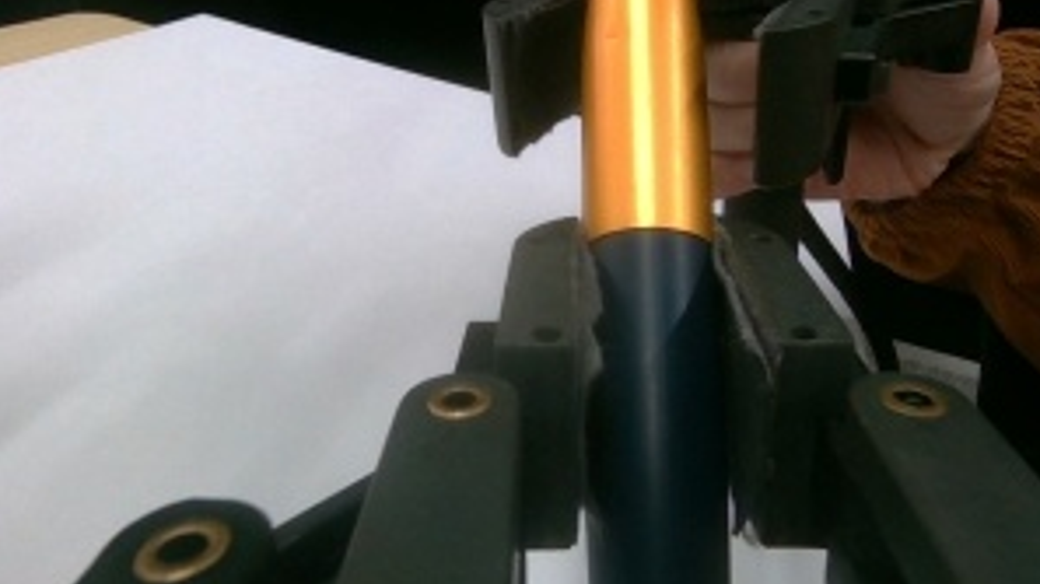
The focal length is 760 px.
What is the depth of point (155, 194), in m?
0.347
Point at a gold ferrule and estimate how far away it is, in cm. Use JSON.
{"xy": [646, 138], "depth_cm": 8.6}
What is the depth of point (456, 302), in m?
0.323
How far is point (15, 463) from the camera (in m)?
0.211
